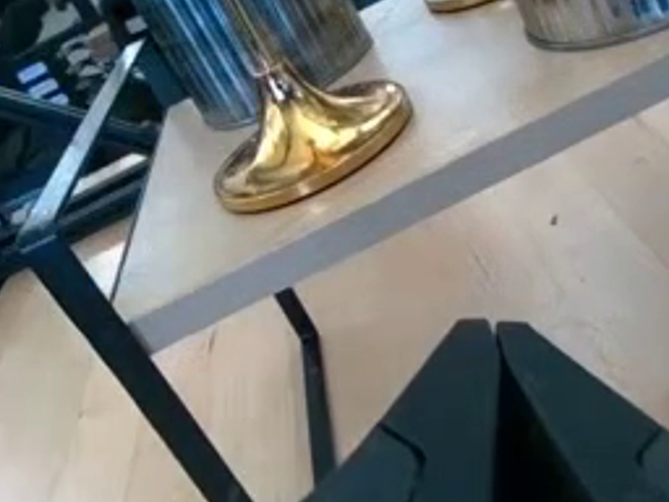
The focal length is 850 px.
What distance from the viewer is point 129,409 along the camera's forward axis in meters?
0.506

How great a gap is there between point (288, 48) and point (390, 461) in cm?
25.9

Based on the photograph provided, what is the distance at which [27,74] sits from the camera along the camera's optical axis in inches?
81.74

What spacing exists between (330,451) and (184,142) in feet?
0.493

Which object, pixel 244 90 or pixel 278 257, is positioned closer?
pixel 278 257

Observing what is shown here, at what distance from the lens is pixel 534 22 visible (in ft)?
0.804

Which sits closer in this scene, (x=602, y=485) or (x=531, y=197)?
(x=602, y=485)

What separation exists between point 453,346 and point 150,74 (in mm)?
291

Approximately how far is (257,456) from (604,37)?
262 mm

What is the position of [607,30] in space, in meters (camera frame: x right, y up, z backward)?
(0.075, 0.061, -0.225)

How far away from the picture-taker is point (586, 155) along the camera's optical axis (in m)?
0.485

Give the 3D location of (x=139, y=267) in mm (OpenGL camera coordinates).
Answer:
(-56, -5, -256)

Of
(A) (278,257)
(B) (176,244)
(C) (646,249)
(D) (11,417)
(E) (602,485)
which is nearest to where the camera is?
(E) (602,485)

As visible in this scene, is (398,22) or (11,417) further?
(11,417)

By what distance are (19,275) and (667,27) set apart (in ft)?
2.288

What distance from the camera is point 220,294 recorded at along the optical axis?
227mm

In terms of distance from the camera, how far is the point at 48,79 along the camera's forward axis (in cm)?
208.6

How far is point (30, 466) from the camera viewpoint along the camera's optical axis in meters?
0.505

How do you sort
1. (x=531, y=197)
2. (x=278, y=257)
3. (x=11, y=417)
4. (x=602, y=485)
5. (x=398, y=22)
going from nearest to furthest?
(x=602, y=485) → (x=278, y=257) → (x=398, y=22) → (x=531, y=197) → (x=11, y=417)

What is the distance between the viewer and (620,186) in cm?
44.0

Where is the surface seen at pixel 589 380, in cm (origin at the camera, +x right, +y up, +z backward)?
(2.6, -1.3, -8.4)

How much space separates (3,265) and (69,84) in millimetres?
1403

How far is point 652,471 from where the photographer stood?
66mm
